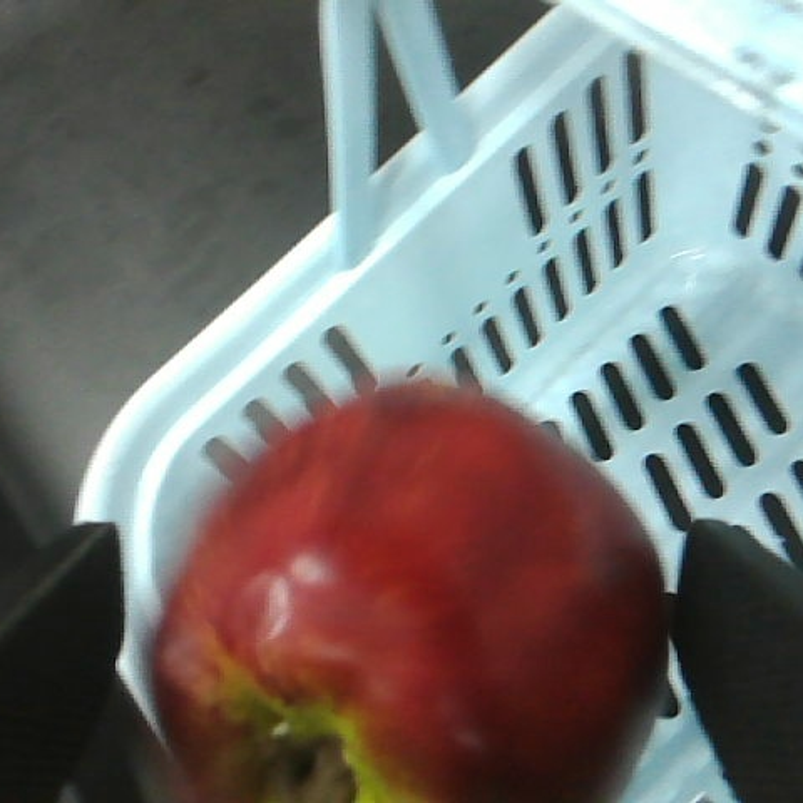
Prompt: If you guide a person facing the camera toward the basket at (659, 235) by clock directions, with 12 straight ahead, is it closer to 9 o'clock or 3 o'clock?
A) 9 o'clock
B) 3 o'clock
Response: A

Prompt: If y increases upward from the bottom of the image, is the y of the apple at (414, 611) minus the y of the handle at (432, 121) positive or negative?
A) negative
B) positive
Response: A

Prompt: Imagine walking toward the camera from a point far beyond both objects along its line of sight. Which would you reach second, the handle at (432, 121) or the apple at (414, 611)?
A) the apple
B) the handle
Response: A

